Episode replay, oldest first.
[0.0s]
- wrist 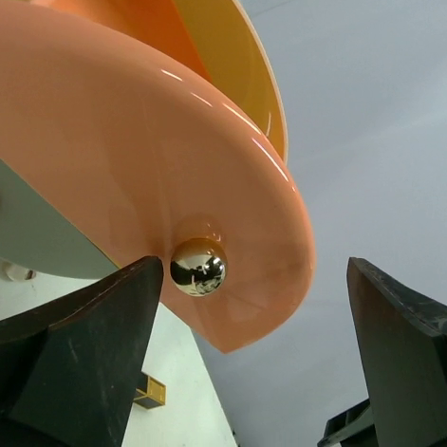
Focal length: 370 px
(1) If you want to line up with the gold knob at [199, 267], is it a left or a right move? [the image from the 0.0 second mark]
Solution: Left
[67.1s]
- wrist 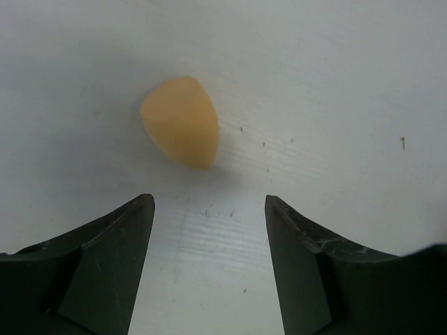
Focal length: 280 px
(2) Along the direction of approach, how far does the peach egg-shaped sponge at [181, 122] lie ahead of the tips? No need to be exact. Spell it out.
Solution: Three centimetres
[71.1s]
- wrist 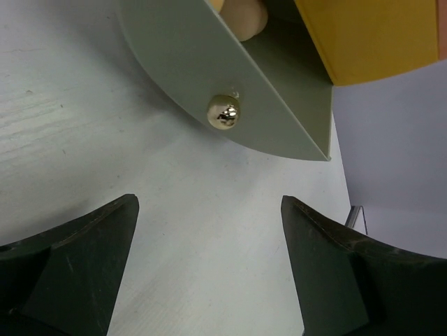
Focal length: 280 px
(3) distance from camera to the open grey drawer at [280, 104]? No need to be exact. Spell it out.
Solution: Eighteen centimetres
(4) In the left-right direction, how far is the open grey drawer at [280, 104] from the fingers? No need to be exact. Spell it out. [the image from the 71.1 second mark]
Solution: Five centimetres right
